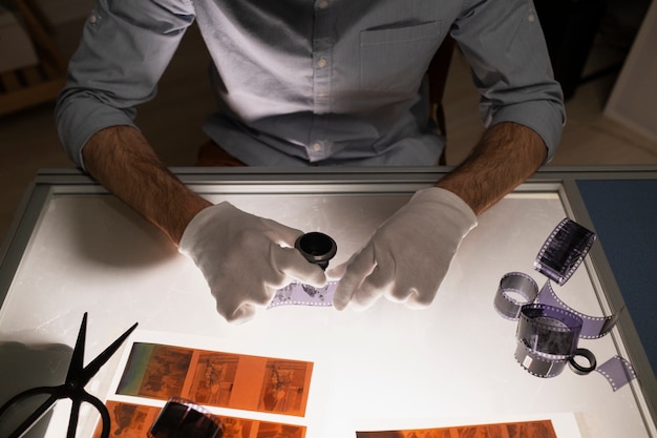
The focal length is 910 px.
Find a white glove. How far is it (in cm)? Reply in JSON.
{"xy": [245, 258], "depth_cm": 100.4}
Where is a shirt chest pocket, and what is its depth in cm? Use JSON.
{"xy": [397, 57], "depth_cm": 122.2}
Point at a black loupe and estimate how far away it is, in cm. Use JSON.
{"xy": [316, 248], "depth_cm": 100.2}
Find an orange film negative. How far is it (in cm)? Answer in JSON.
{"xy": [217, 378], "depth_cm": 96.2}
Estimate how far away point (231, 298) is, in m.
0.991
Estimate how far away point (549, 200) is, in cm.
113.8
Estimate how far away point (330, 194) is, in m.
1.138
